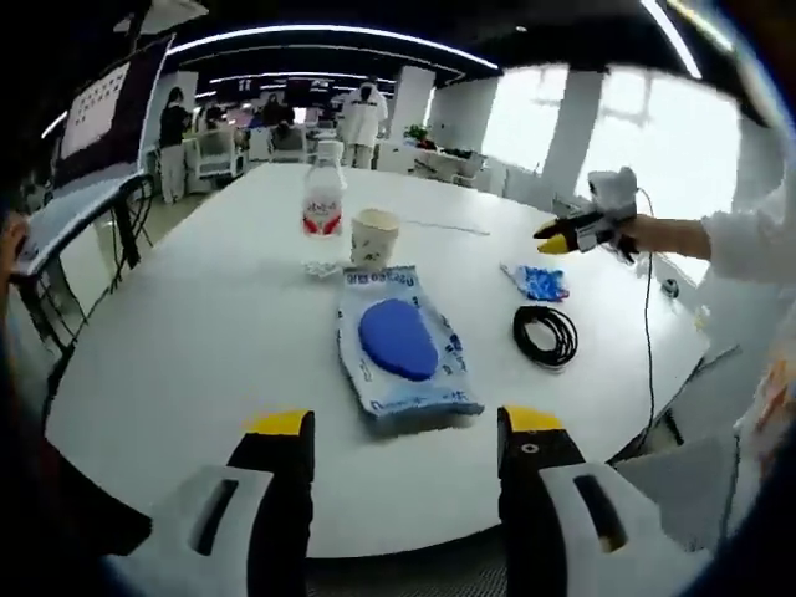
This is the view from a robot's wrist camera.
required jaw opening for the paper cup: 5.5 centimeters
